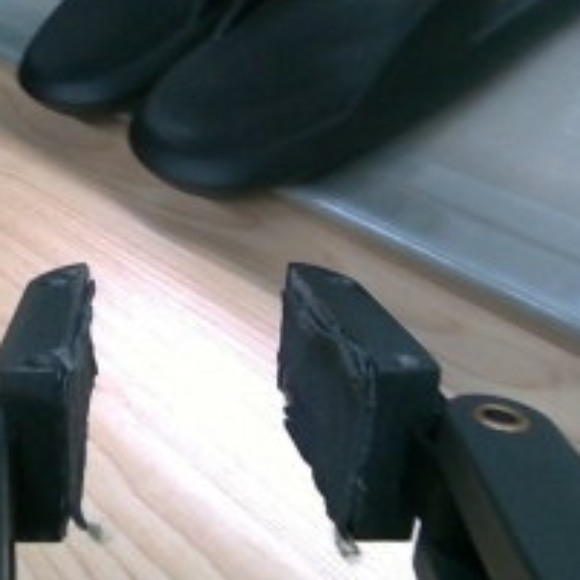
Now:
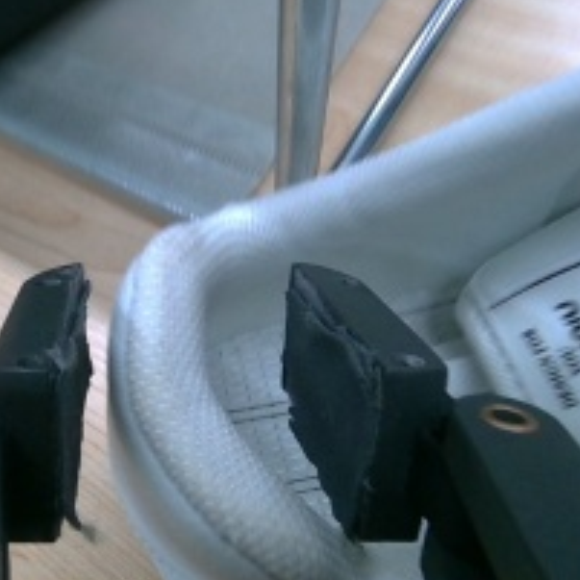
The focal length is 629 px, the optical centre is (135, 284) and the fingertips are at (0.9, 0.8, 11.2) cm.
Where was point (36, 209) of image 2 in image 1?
[404, 309]
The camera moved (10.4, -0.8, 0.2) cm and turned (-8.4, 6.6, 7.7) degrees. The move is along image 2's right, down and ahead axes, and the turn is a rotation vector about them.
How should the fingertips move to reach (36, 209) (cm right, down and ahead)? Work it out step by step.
In image 1: (404, 309)
Lens distortion: small
Without the rotation = (404, 309) rotated by (8.4, -6.6, -7.7) degrees = (319, 187)
Shift in x = 319 - 36 = 283 px
Pixels from centre = 319 - 135 = 184 px
Depth = (focal length · move right - pixels from centre · move ahead) / shift = (629 · 10.4 - 184 · 0.2) / 283 = (6541.6 - 36.8) / 283 = 6504.8 / 283 = 23.0 cm
Right of the camera = (x - centre x) · depth / focal length = (36 - 135) · 23.0 / 629 = -3.6 cm
Down from the camera = (y - centre y) · depth / focal length = (209 - 284) · 23.0 / 629 = -2.7 cm
From the fingertips = (right, down, depth) - fingertips = (-3.6, -2.7, 23.0) - (0.9, 0.8, 11.2) = (-4.5, -3.5, 11.8) cm
Between the fingers? no
